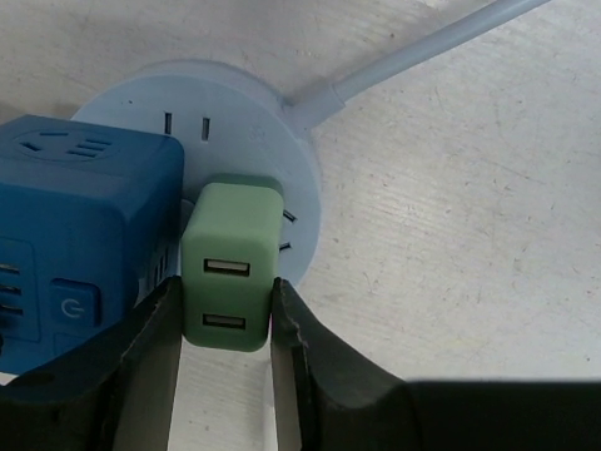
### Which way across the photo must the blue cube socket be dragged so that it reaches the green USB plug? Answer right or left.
right

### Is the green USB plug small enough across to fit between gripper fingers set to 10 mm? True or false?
false

